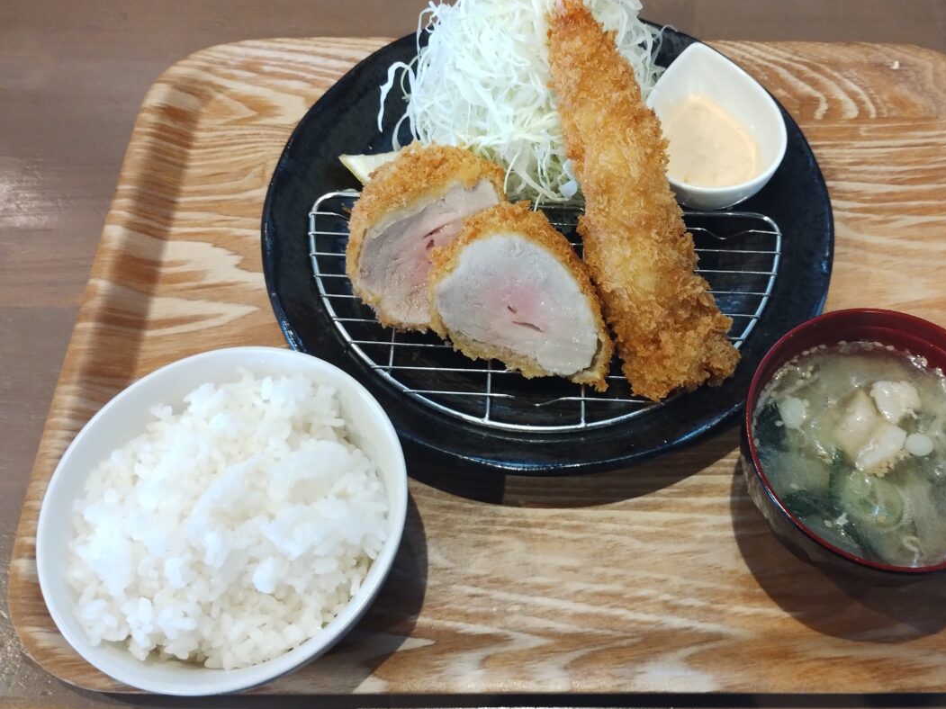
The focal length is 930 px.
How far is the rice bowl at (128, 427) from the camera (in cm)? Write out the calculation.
Edges: (36, 524), (404, 524)
True size ≈ 14.5 cm
Apparent size = 404 - 36 = 368 px
Distance from the camera = focal length * true size / apparent size = 930 * 14.5 / 368 = 36.6 cm
